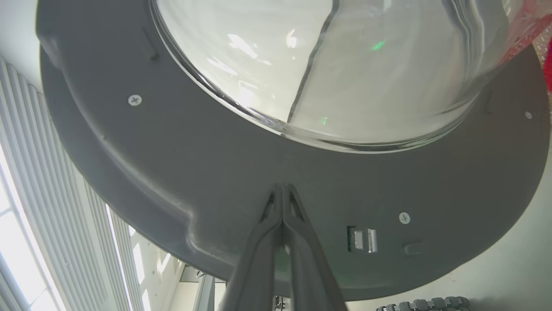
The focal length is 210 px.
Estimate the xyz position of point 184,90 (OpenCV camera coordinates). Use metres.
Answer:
(-0.051, -0.036, 0.121)

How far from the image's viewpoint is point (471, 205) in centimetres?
12.2

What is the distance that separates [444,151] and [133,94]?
19.2cm

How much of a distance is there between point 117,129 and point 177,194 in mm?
46

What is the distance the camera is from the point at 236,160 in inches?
4.40

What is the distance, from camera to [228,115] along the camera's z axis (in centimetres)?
12.3

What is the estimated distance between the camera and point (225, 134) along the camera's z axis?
0.117 m

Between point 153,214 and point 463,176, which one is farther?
point 463,176

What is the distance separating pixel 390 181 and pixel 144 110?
0.468ft

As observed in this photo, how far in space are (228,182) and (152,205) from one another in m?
0.036

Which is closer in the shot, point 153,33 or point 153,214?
point 153,214

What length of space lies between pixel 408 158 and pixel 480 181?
49 mm

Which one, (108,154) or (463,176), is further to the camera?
(463,176)

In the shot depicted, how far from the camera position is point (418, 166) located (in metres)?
0.130

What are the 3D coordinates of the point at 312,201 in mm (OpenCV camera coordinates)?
(21, 25, 109)

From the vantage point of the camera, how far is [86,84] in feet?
0.356

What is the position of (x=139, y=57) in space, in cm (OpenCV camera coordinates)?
(-7.6, -5.5, 11.8)

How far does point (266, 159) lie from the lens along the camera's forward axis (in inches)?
4.53

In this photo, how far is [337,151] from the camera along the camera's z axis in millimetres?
127

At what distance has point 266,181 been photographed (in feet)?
0.358
